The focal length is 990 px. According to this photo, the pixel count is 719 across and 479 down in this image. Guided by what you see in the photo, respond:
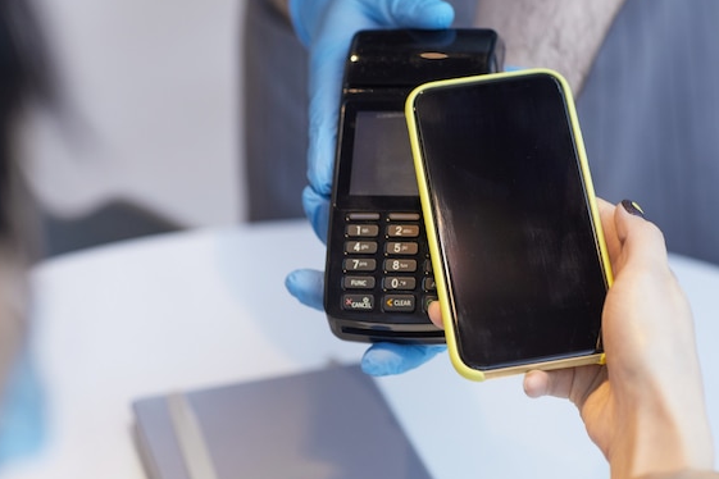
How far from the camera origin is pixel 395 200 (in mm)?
566

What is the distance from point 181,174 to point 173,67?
0.72 feet

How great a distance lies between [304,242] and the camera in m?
0.81

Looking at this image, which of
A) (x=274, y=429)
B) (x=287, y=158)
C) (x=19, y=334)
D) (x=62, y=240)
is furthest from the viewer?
(x=62, y=240)

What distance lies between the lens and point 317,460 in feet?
1.91

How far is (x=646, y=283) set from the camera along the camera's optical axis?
1.48ft

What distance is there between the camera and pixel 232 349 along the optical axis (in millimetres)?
713

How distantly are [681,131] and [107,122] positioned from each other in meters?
1.08

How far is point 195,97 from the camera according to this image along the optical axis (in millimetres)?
1813

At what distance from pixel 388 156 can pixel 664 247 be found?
174 millimetres

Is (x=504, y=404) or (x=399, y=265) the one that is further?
(x=504, y=404)

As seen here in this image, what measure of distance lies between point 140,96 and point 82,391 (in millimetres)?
1213

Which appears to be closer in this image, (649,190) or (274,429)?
(274,429)

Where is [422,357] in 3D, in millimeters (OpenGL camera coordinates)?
(37, -69, -575)

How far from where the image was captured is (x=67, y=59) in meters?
1.77

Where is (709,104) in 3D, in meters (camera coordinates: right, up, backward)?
(0.39, 0.15, -1.10)

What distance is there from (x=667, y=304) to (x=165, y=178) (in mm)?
1391

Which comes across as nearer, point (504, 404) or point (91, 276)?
point (504, 404)

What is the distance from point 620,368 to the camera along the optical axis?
444mm

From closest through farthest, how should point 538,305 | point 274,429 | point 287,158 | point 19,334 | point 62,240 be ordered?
point 538,305, point 274,429, point 19,334, point 287,158, point 62,240

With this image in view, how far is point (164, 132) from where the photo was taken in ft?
5.87

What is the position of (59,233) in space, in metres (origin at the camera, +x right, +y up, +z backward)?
(-0.50, 0.01, -1.64)

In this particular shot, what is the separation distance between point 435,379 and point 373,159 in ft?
0.58
